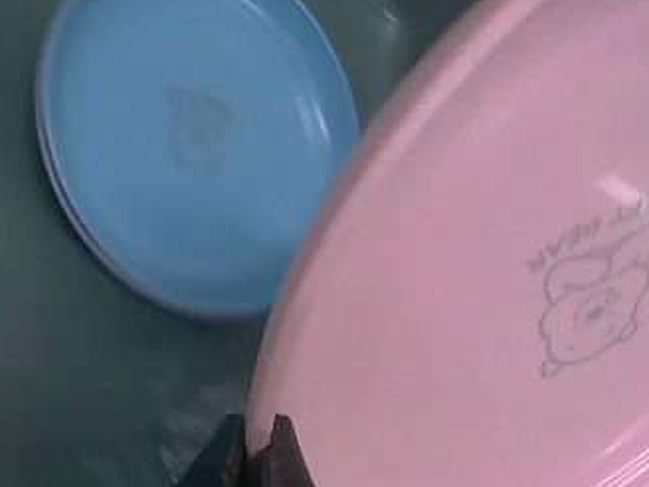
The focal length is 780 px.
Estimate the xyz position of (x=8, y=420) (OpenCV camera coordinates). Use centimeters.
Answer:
(-15.1, 8.4, 35.7)

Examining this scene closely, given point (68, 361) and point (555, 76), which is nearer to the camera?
point (555, 76)

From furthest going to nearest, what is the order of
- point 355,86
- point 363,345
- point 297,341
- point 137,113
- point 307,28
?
point 355,86
point 307,28
point 137,113
point 363,345
point 297,341

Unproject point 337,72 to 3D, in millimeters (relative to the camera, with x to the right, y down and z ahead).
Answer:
(7, -100, 480)

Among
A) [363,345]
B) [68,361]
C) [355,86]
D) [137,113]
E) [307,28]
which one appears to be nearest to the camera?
[363,345]

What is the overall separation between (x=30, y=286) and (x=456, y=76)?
0.315 metres

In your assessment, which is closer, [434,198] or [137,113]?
[434,198]

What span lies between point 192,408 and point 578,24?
1.091ft

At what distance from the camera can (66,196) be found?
0.368m

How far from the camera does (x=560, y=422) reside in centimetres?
20.1

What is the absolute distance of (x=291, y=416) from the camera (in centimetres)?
14.1

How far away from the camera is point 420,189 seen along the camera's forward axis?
0.139 m

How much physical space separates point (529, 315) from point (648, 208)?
0.035 meters

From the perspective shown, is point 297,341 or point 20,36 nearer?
point 297,341

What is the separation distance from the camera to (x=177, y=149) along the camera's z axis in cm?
42.6

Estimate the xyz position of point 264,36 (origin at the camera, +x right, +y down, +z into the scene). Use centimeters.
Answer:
(-3.6, -11.8, 46.7)

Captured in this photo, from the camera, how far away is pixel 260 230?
45.2 centimetres

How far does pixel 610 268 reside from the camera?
18.0 cm

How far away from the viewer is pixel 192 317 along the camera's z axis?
1.402ft

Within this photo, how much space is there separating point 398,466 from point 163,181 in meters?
0.277

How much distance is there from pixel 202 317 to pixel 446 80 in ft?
1.048

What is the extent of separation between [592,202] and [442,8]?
412mm

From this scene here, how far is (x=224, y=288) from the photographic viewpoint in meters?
0.426
